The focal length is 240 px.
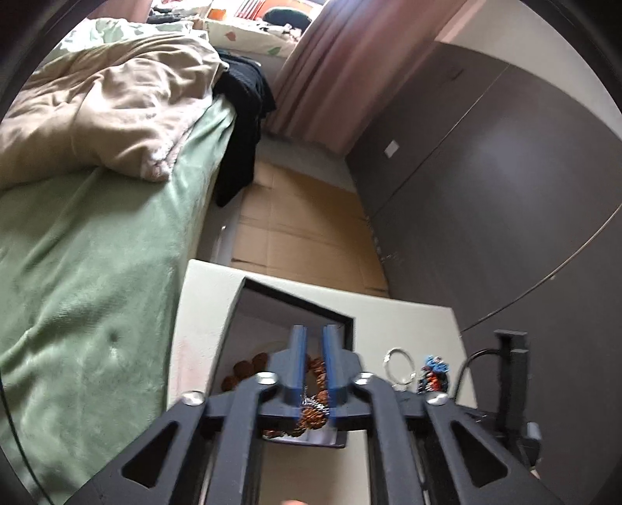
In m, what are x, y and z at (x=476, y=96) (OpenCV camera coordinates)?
(0.726, -0.773, 0.663)

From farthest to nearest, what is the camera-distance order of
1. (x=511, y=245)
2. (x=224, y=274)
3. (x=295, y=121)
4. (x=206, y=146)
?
(x=295, y=121), (x=511, y=245), (x=206, y=146), (x=224, y=274)

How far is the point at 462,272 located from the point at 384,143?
92.9 centimetres

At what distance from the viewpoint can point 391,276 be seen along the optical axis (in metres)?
1.060

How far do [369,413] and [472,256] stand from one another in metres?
0.837

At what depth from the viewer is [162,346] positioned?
0.590ft

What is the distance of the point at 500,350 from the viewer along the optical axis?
0.147 m

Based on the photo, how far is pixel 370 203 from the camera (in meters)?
1.306

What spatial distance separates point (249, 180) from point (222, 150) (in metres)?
0.565

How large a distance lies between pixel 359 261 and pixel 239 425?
1.054 metres

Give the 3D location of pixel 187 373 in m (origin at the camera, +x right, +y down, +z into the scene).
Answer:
(-0.106, 0.087, 0.170)

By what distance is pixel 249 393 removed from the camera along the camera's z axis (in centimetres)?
6.7

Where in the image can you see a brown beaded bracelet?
[312, 414]

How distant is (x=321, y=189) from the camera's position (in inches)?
50.04

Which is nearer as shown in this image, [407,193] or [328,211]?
[407,193]

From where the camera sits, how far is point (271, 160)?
1.220m

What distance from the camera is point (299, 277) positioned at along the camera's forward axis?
0.876 metres

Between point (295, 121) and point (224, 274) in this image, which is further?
point (295, 121)
